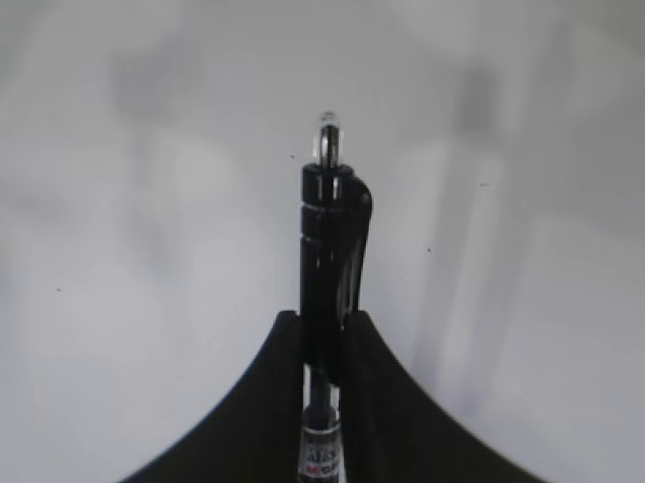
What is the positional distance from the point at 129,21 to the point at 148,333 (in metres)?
0.139

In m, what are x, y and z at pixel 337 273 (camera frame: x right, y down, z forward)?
(0.003, 0.011, 0.108)

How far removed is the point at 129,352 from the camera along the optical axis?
235mm

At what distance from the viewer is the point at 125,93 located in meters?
0.216

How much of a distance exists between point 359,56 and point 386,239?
0.077m

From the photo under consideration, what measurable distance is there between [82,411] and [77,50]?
0.553 ft

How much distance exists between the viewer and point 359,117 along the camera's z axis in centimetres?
20.5

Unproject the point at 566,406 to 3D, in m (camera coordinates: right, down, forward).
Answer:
(0.103, 0.079, 0.213)

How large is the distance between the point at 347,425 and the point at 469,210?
128 millimetres

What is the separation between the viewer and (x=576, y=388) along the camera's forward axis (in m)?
0.211

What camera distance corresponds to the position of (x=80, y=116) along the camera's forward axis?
0.723 feet

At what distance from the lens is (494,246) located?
20.7 centimetres

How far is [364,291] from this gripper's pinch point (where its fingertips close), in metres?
0.097

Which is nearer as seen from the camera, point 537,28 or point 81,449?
point 537,28

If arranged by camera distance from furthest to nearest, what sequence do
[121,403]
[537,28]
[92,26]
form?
[121,403] → [92,26] → [537,28]

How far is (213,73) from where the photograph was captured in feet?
0.689

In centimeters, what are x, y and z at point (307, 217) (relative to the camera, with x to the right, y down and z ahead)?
(-0.4, -0.1, 10.6)

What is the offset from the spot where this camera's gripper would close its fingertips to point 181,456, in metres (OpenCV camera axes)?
(-0.017, 0.005, -0.057)

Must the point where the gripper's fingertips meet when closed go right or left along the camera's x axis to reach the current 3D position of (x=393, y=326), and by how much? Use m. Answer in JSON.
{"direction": "right", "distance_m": 0.031}

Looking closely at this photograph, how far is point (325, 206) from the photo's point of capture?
104 mm

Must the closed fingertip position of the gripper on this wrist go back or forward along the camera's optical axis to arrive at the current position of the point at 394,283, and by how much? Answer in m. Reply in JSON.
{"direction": "forward", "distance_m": 0.093}

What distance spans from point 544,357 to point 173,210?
0.173m

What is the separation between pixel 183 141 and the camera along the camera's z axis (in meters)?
0.216

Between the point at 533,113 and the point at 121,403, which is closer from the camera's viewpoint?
the point at 533,113

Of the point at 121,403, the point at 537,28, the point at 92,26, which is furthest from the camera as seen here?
the point at 121,403

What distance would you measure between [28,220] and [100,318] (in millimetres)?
56
